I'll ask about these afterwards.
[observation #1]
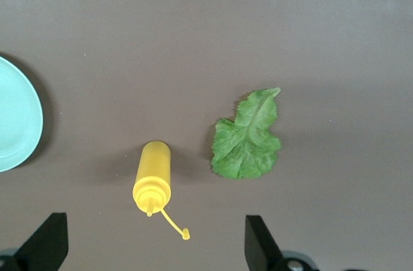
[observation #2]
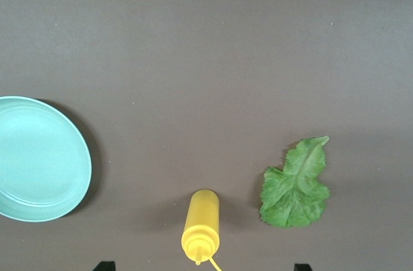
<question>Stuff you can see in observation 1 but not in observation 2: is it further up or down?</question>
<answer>down</answer>
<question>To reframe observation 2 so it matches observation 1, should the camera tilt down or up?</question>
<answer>down</answer>
